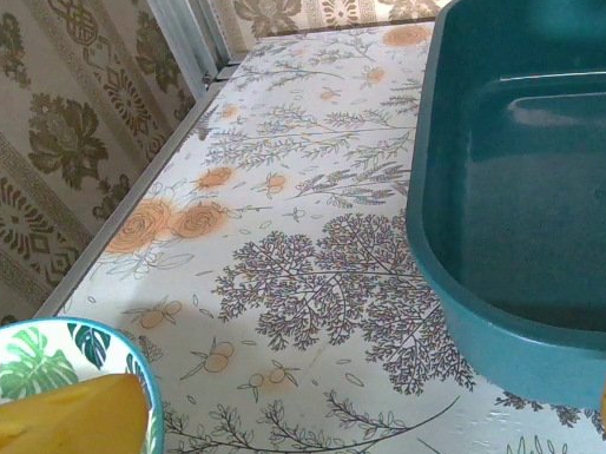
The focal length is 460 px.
the teal tub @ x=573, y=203 horizontal side vs hand: right
the teal tub approach depth from the jaw tips: 14 centimeters
